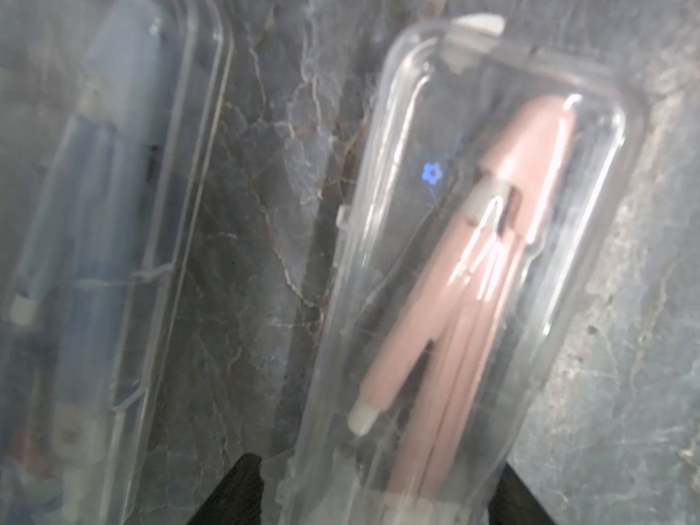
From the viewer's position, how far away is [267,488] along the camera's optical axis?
10.3 centimetres

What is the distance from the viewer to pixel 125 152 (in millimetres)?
86

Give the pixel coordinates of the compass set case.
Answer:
[464,287]

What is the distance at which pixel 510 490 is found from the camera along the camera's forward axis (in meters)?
0.075

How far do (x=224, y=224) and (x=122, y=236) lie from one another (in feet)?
0.083

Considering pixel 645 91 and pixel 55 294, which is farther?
pixel 55 294

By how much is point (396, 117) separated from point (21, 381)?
0.118m

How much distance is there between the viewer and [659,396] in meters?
0.081

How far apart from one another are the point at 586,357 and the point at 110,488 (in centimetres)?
13.2

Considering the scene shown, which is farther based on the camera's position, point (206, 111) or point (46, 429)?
point (46, 429)

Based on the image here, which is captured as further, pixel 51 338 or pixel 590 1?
pixel 51 338

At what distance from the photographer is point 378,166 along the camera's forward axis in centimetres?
7.8

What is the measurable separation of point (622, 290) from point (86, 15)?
0.125 meters

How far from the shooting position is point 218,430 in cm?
10.2

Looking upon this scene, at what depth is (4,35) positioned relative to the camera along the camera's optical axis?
84mm

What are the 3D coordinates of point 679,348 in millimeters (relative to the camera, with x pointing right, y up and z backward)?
(73, -18, -78)

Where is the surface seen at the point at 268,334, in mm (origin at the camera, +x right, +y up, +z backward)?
(-19, -16, -93)

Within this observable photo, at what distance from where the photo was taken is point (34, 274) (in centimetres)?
9.8
